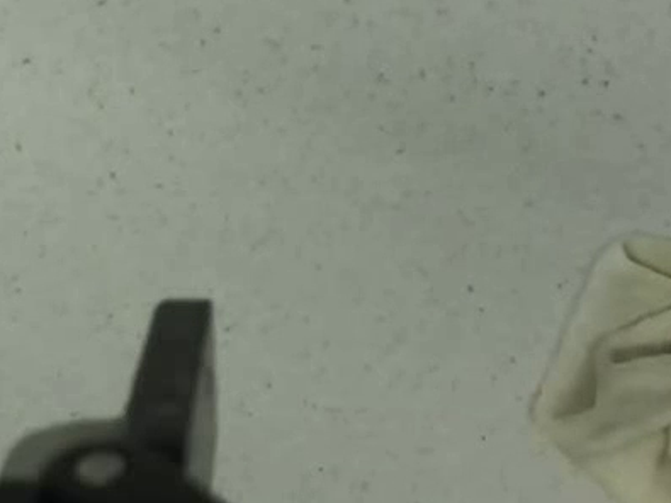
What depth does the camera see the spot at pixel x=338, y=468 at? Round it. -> ~52 centimetres
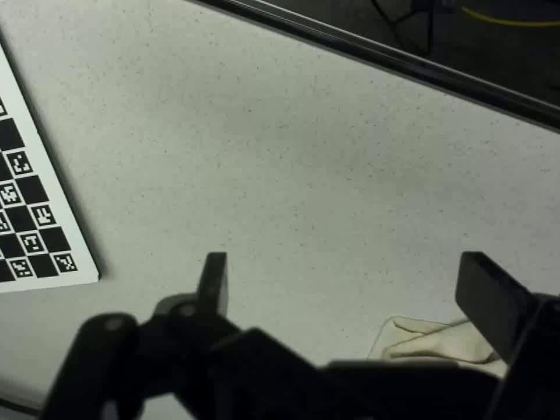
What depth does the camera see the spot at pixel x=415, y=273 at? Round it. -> ~45 centimetres
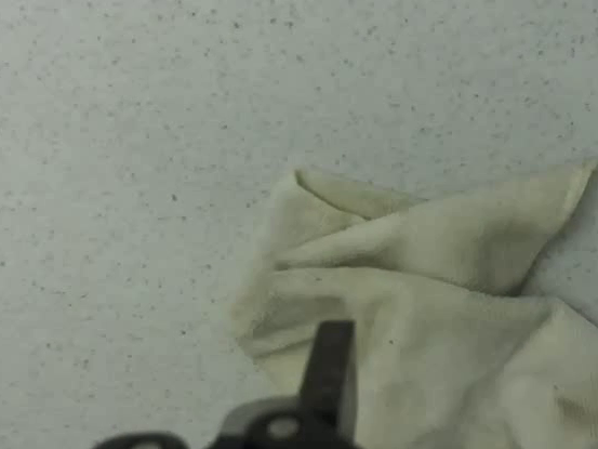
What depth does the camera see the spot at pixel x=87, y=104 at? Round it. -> ~35 centimetres
